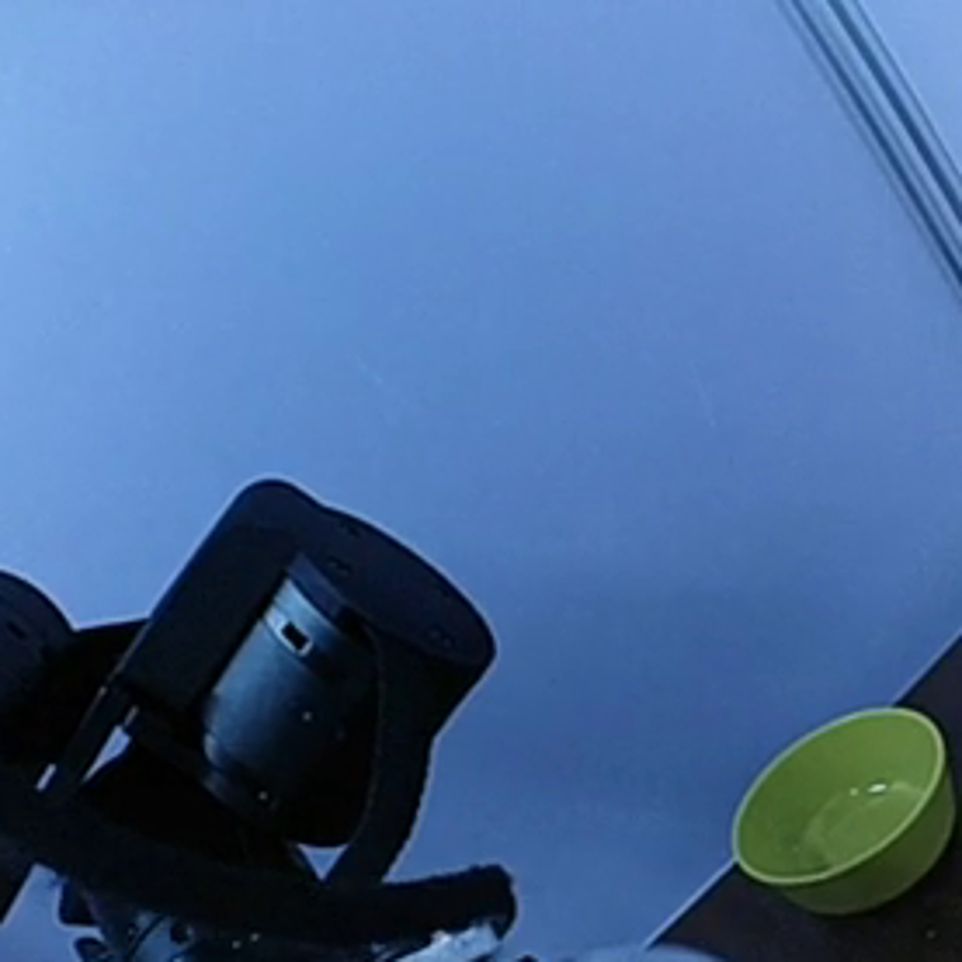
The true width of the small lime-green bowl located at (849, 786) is 109 millimeters.
